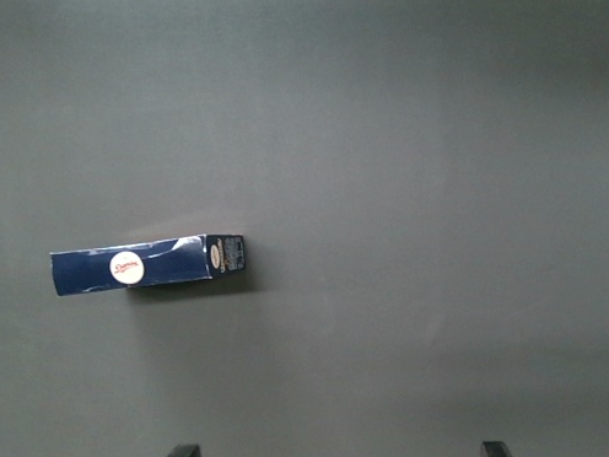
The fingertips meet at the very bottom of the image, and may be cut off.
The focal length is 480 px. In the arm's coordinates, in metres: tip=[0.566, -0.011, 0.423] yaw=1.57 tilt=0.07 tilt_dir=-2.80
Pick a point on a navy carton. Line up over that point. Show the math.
Navy carton: pixel (200, 256)
Going straight down, the gripper lands at: (367, 299)
Error right in the picture ≈ -0.152 m
Error up in the picture ≈ 0.057 m
Picture right, in the arm's axes = (cos(yaw), sin(yaw)) = (cos(1.57), sin(1.57)) = (0.001, 1.000)
Picture up, in the arm's axes = (-sin(yaw), cos(yaw)) = (-1.000, 0.001)
Move = error right * picture right + error up * picture up = -0.152 * (0.001, 1.000) + 0.057 * (-1.000, 0.001) = (-0.057, -0.152) m
Target = tip + move = (0.566, -0.011) + (-0.057, -0.152) = (0.509, -0.163) m
Length of the move = sqrt((-0.057)^2 + (-0.152)^2) = 0.162 m
Lined up already (within 0.02 m)? 0.162 >= 0.02, so no
